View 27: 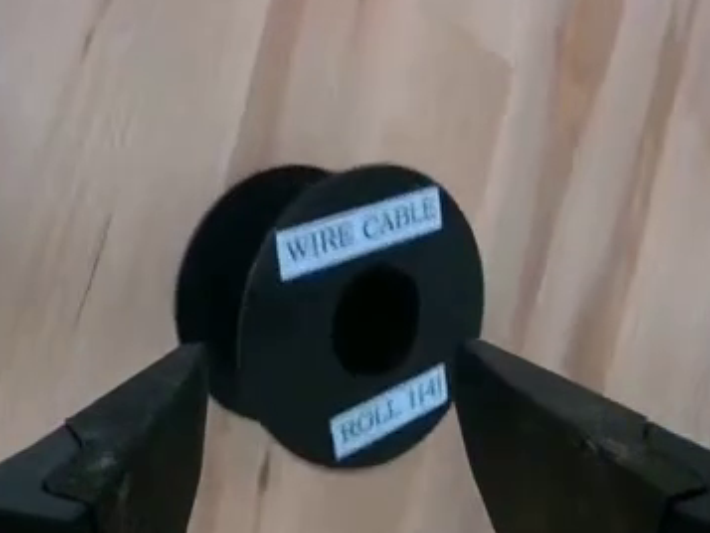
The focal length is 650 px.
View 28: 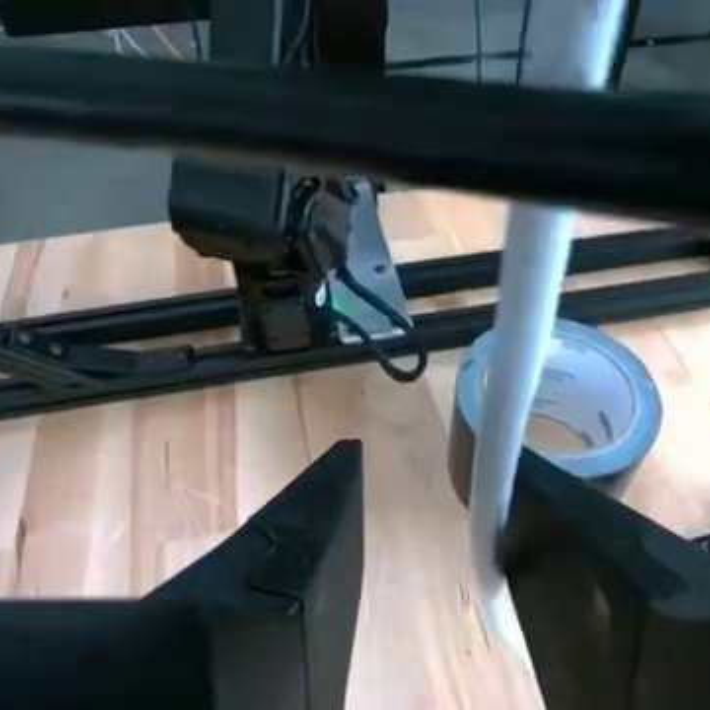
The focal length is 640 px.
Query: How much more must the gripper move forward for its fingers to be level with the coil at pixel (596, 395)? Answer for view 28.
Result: 23.8 cm.
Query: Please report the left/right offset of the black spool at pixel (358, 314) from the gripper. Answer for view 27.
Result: Right 1.1 cm.
